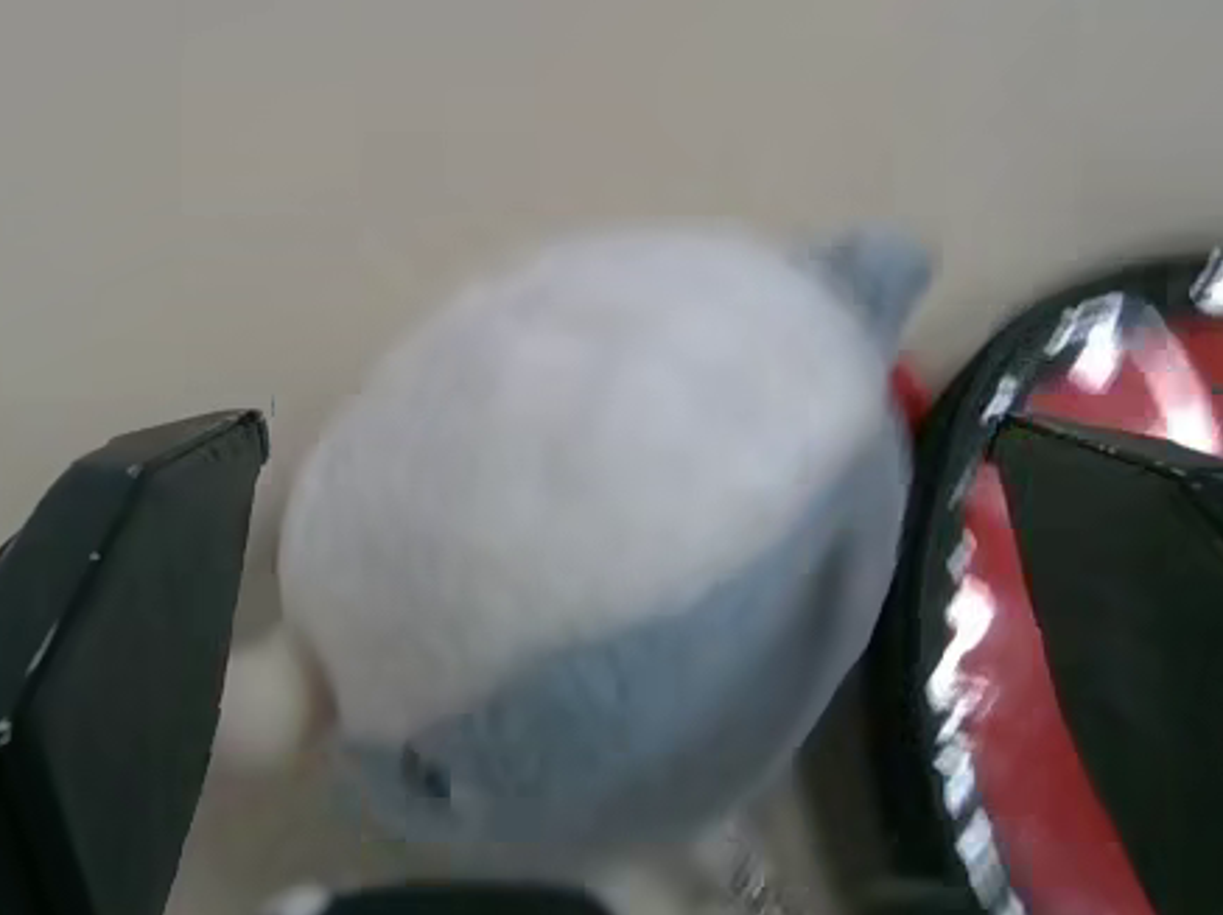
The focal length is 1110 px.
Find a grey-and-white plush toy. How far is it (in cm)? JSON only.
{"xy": [597, 491], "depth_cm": 11.0}
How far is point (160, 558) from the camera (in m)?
0.077
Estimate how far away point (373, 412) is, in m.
0.128
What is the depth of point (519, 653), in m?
0.107
